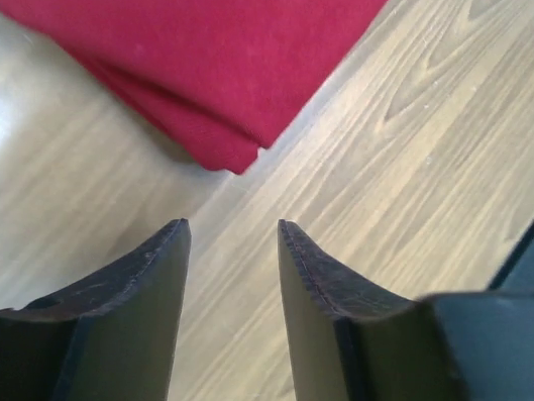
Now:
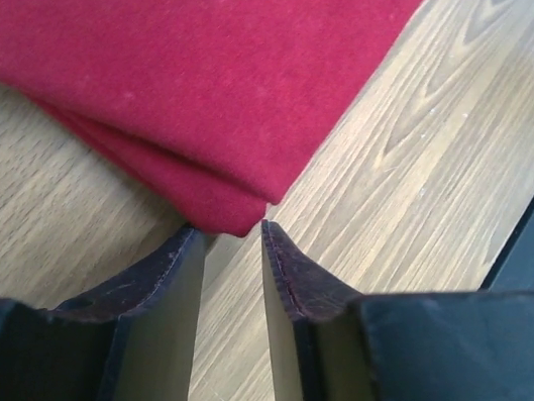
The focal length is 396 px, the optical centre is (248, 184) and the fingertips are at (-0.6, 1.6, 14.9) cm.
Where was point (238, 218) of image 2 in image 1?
[233, 156]
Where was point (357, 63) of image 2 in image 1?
[340, 29]
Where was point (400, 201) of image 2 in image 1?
[404, 167]
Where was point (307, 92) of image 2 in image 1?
[292, 53]
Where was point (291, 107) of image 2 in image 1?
[277, 64]
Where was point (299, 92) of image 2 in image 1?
[284, 52]
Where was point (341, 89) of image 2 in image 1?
[324, 51]
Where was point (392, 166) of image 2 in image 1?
[394, 133]
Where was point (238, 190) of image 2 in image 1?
[232, 132]
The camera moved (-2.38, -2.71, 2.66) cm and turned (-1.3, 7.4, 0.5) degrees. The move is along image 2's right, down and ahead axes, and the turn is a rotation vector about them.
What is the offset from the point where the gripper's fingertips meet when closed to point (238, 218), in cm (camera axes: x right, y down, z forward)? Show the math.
Match in image 1: (233, 156)
Lens distortion: small
Corrected for the turn = (233, 156) rotated by (1.3, -7.4, -0.5) degrees = (181, 147)
Disparity in y = 147 - 218 = -71 px
Pixels from centre = 147 - 184 = -37 px
Depth = (focal length * move down - pixels from centre * move ahead) / disparity = (396 * (-2.71) - (-37) * 2.66) / (-71) = (-1073.16 - (-98.42)) / (-71) = -974.74 / (-71) = 13.7 cm
Right of the camera = (x - centre x) * depth / focal length = (238 - 248) * 13.7 / 396 = -0.3 cm
Down from the camera = (y - centre y) * depth / focal length = (218 - 184) * 13.7 / 396 = 1.2 cm
Offset = (right, down, depth) - fingertips = (-0.3, 1.2, 13.7) - (-0.6, 1.6, 14.9) = (0.3, -0.4, -1.2) cm
Between the fingers? maybe
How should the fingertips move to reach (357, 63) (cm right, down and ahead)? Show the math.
Match in image 1: (340, 29)
Lens distortion: small
Corrected for the turn = (340, 29) rotated by (1.3, -7.4, -0.5) degrees = (287, 21)
Disparity in x = 287 - 357 = -70 px
Pixels from centre = 287 - 248 = 39 px
Depth = (focal length * move right - pixels from centre * move ahead) / disparity = (396 * (-2.38) - 39 * 2.66) / (-70) = (-942.48 - 103.74) / (-70) = -1046.22 / (-70) = 14.9 cm
Right of the camera = (x - centre x) * depth / focal length = (357 - 248) * 14.9 / 396 = 4.1 cm
Down from the camera = (y - centre y) * depth / focal length = (63 - 184) * 14.9 / 396 = -4.6 cm
Offset = (right, down, depth) - fingertips = (4.1, -4.6, 14.9) - (-0.6, 1.6, 14.9) = (4.7, -6.2, 0.0) cm
Between the fingers? no
